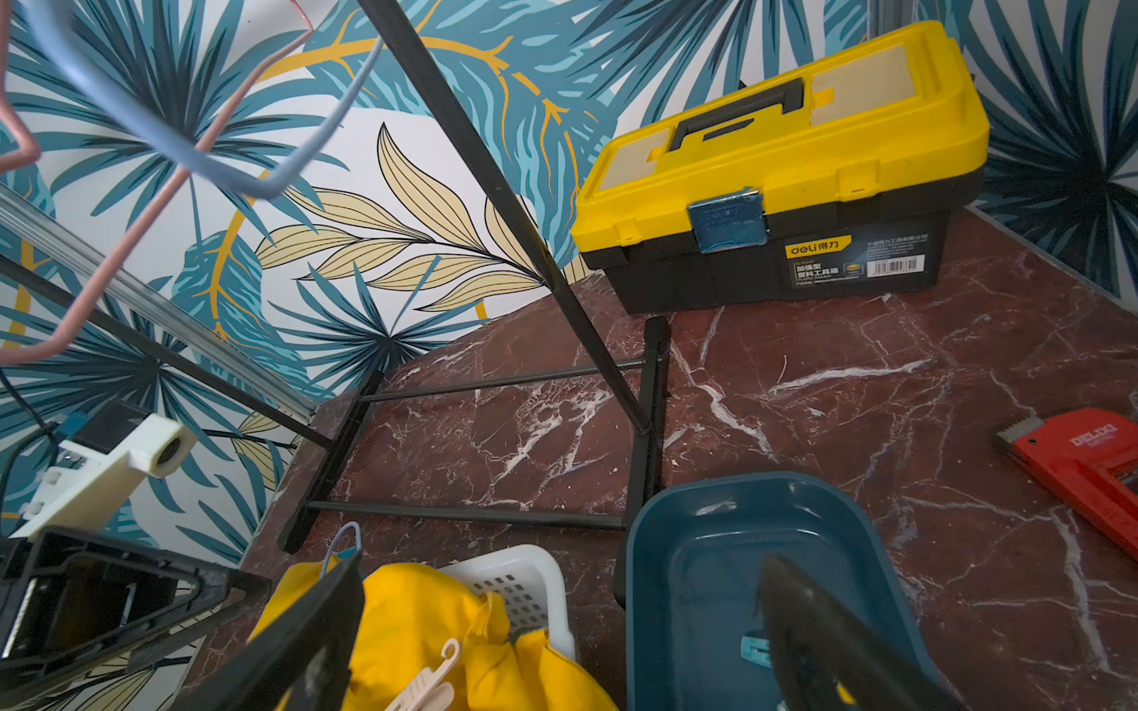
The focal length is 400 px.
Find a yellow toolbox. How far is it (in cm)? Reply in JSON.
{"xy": [792, 191], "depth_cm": 34.9}
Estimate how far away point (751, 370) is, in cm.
43.4
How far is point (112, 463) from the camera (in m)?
0.24
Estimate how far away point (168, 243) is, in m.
0.69
